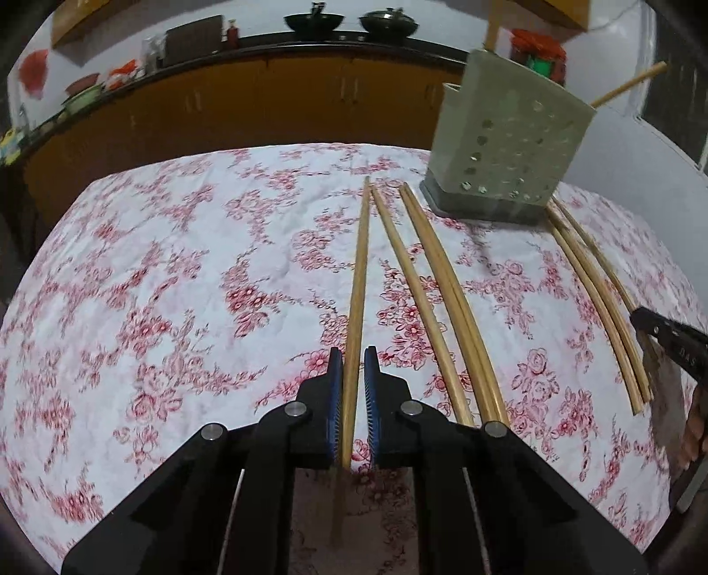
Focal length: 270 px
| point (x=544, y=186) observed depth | 20 centimeters |
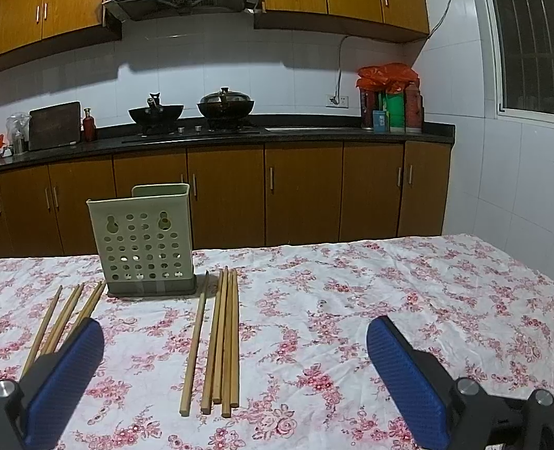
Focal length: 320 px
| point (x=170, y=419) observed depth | 22 centimeters |
